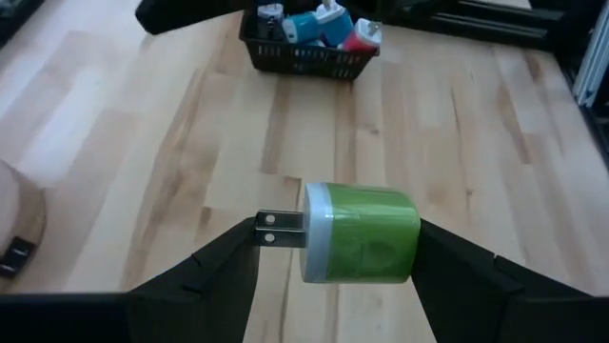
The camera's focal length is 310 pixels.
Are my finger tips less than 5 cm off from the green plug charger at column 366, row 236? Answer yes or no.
yes
